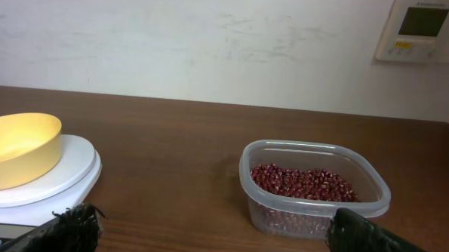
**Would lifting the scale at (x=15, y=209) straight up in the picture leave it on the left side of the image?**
yes

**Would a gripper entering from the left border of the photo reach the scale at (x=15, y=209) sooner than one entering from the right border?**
yes

